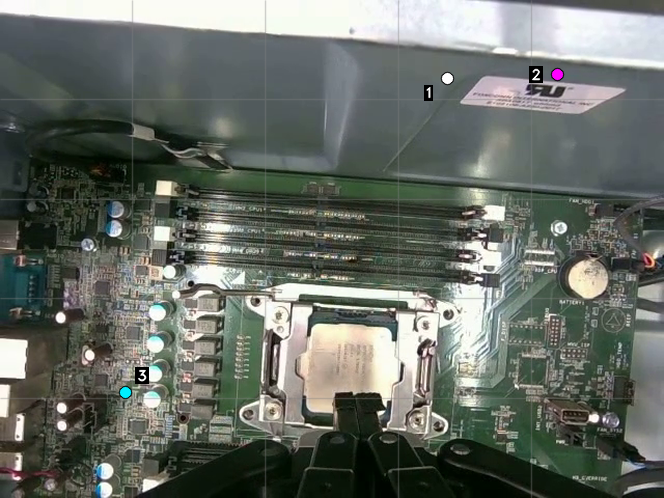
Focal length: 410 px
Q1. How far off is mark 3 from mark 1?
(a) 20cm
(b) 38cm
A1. a

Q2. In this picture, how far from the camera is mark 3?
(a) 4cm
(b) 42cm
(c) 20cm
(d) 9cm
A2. c

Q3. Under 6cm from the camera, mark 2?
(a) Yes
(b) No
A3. b

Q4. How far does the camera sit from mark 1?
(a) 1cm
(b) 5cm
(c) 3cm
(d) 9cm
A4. d

